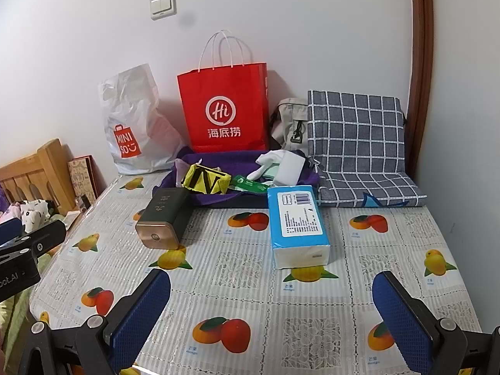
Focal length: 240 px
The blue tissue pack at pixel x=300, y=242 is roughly 0.088 m across.
